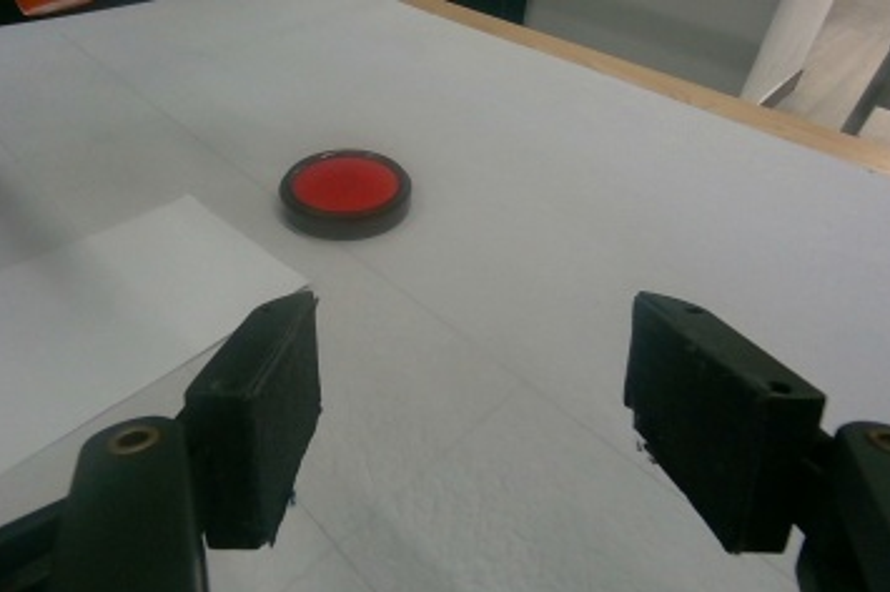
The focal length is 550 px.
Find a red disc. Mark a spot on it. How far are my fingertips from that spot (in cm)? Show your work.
Where the fingertips would meet: at (468, 332), depth ~ 11.2 cm
Red disc: at (342, 184), depth ~ 28.6 cm
Forward = object depth - fingertip depth = 28.6 - 11.2 = 17.4 cm
Right of the fingertips ~ -5.2 cm
Down from the fingertips ~ -6.7 cm
Distance = sqrt(forward**2 + right**2 + down**2) = sqrt(17.4**2 + (-5.2)**2 + (-6.7)**2) = 19.4 cm
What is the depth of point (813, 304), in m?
0.248
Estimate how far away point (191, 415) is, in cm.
7.1
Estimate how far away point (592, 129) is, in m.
0.367
